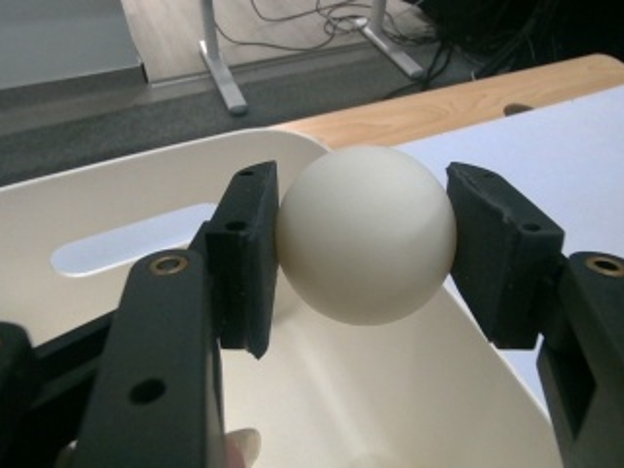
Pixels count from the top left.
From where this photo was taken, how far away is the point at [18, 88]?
about 1617 mm

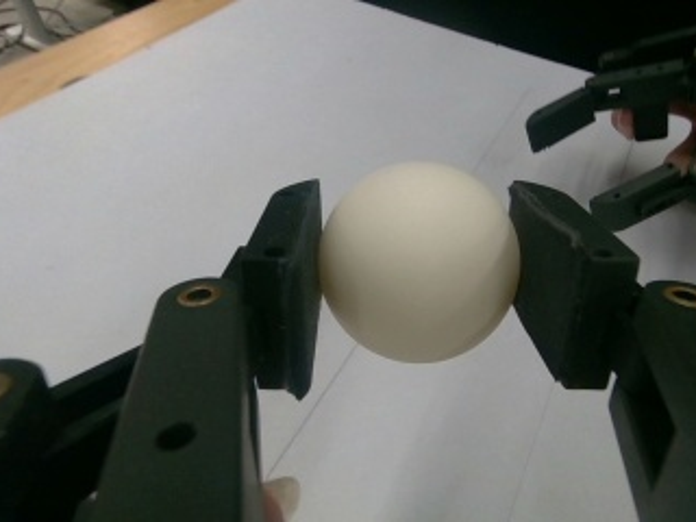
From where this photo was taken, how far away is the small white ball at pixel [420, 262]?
about 75 mm

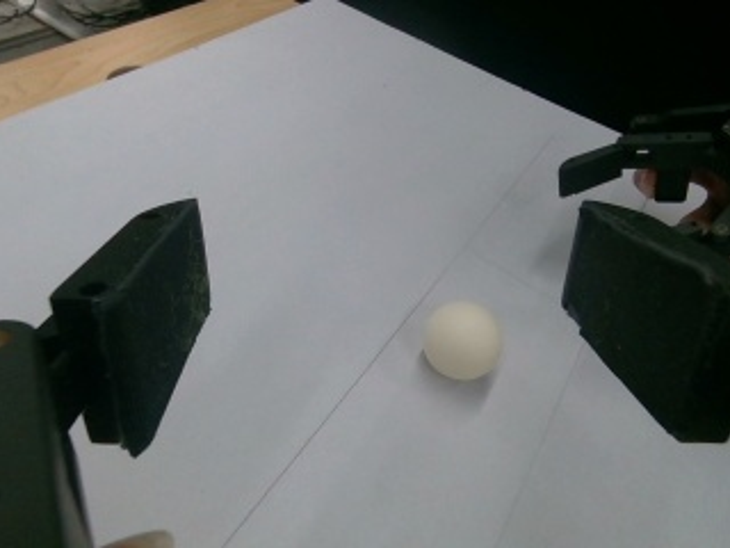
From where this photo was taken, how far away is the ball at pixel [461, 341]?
about 238 mm

